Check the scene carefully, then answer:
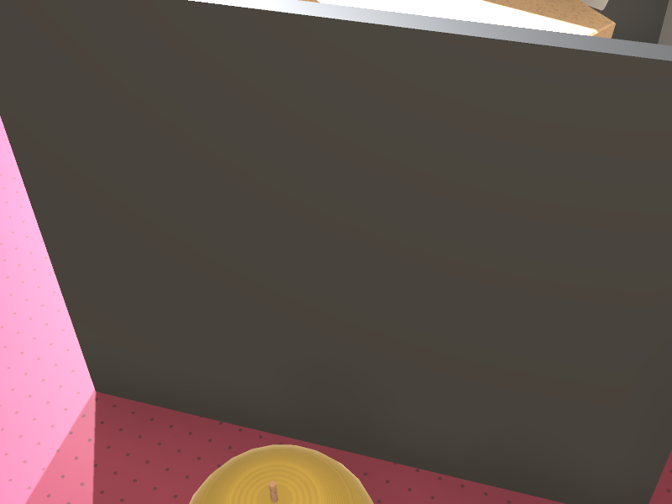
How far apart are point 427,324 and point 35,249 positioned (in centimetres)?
27.6

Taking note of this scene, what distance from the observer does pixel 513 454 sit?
0.37 m

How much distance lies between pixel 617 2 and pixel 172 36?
430 mm

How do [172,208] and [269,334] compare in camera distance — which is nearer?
[172,208]

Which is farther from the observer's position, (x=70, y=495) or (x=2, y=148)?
(x=2, y=148)

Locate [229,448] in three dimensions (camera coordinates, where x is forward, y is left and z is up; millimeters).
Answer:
(407, 49, -91)

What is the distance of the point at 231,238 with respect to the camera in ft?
1.08

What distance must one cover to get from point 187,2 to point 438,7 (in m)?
0.15

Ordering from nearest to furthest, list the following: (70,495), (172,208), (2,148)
(172,208)
(70,495)
(2,148)

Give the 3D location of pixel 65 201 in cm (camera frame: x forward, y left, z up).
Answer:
(34.1, 10.5, 2.0)

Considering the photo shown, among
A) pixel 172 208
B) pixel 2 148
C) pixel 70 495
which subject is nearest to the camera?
pixel 172 208

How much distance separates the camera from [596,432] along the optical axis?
344 millimetres

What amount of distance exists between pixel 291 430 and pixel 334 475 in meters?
0.09

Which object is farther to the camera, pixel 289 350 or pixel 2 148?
pixel 2 148

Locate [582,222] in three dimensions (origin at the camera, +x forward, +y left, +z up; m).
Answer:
(0.276, -0.078, 0.009)

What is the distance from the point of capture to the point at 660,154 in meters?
0.25

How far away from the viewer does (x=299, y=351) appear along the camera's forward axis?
0.36m

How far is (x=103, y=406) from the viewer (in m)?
0.43

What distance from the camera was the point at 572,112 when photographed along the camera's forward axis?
251 millimetres

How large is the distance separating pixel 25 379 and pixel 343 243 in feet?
0.70

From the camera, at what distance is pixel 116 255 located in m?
0.35

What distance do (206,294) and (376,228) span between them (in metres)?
0.09

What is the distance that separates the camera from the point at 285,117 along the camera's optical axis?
282mm
